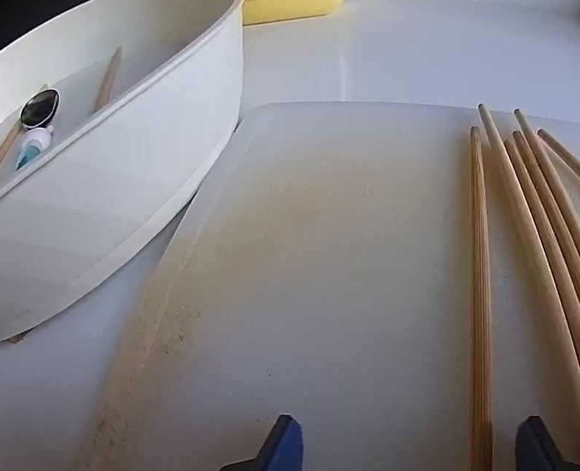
Prompt: is the spot at pixel (403, 73) more distant from the lens than the spot at pixel (490, 324)
(Y/N)
Response: Y

Prompt: The spot at pixel (255, 42) and the spot at pixel (568, 214): which one is nearer to the camera?
Response: The closer one is the spot at pixel (568, 214).

Prompt: Need the camera-distance difference: the spot at pixel (351, 121) minus the spot at pixel (82, 327).
Response: Depth difference is 4.5 cm.

Prompt: In this image, is the spot at pixel (336, 98) over 10 cm away from the camera? (Y/N)
Response: Y

Prompt: Distance, the spot at pixel (255, 42) to the spot at pixel (568, 214)?
Response: About 28.6 cm, straight-line.

Prompt: How far is the spot at pixel (403, 73) from the spot at pixel (351, 121)?
Response: My estimate is 7.3 cm.

